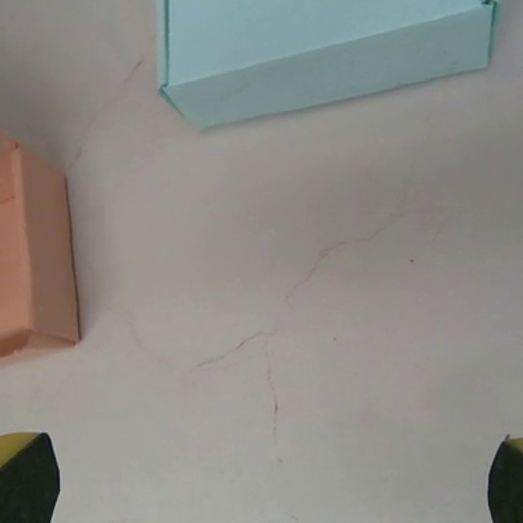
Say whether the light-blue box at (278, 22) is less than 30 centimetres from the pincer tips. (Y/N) Y
